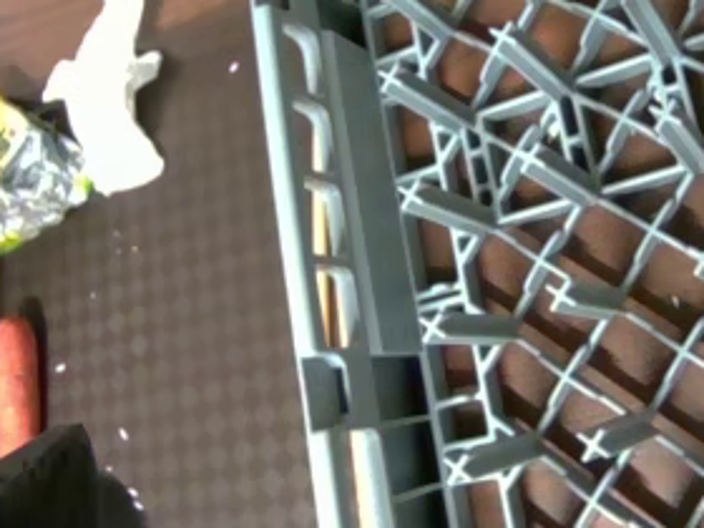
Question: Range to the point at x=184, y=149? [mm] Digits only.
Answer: 518

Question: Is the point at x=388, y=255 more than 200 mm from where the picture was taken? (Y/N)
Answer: Y.

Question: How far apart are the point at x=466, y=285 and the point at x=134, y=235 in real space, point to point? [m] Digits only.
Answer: 0.236

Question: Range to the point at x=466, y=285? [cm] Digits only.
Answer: 39.3

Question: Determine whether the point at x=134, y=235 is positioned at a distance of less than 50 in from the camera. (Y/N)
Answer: Y.

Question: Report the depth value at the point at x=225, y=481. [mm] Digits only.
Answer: 475

